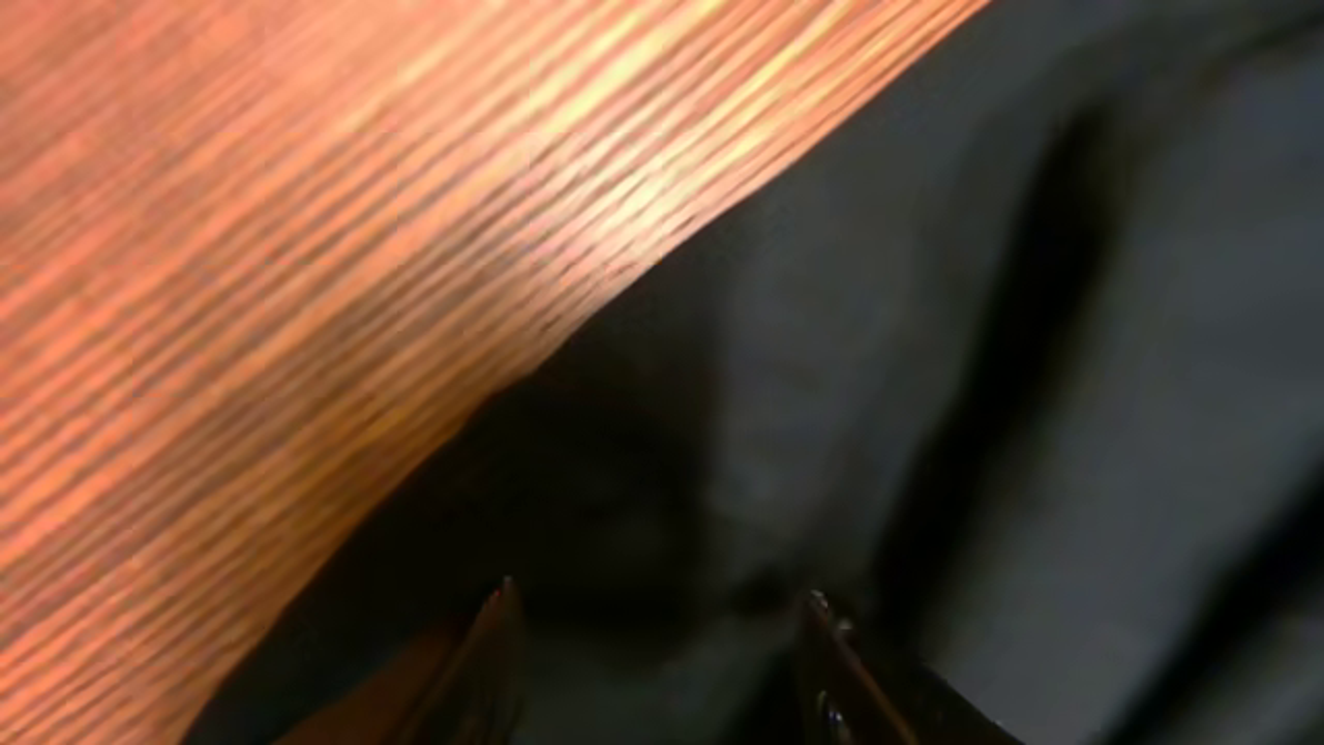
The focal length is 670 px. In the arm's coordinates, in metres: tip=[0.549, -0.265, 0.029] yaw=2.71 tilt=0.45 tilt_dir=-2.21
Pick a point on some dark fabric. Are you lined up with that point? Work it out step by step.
Dark fabric: pixel (944, 396)
Going straight down, the gripper lands at: (643, 557)
Gap right in the image ≈ 0.058 m
Gap up in the image ≈ 0.030 m
Image right, in the arm's axes = (cos(yaw), sin(yaw)) = (cos(2.71), sin(2.71)) = (-0.908, 0.418)
Image up, in the arm's axes = (-sin(yaw), cos(yaw)) = (-0.418, -0.908)
Move = gap right × image right + gap up × image up = 0.058 × (-0.908, 0.418) + 0.030 × (-0.418, -0.908) = (-0.065, -0.003) m
New position = tip + move = (0.549, -0.265) + (-0.065, -0.003) = (0.484, -0.268) m
Distance to move = √((-0.065)² + (-0.003)²) = 0.065 m
Lined up (within 0.02 m)? 0.065 ≥ 0.02, so no
